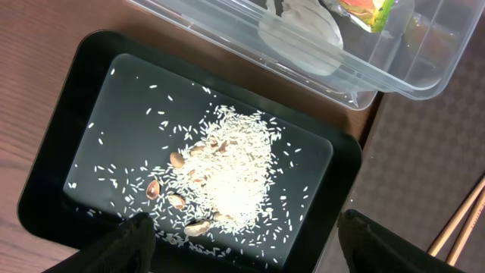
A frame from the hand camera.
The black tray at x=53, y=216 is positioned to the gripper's left.
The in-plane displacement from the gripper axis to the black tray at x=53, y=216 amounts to 184 millimetres left and 100 millimetres down.
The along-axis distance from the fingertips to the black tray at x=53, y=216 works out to 106 millimetres.
